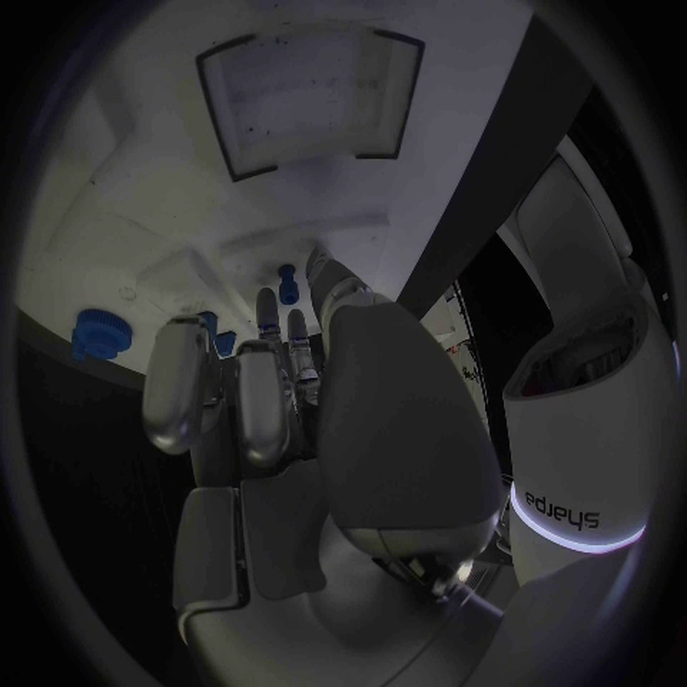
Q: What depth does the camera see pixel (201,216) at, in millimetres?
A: 77 millimetres
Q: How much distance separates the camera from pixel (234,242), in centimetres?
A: 9.8 centimetres
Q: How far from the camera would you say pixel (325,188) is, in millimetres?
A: 87 millimetres
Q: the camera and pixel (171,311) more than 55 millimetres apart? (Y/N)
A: Y
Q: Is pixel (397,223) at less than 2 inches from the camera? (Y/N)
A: N
